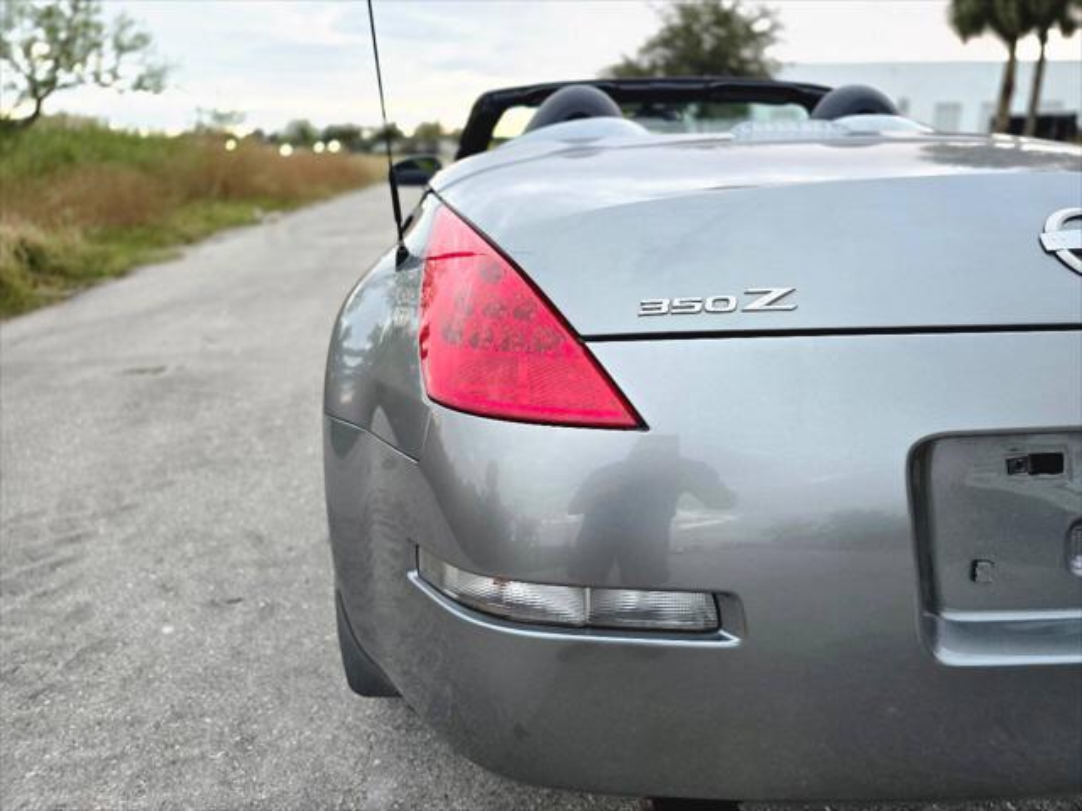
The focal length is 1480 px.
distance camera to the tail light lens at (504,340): 1.77 meters
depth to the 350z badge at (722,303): 1.70 meters
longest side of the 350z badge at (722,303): 0.18 meters
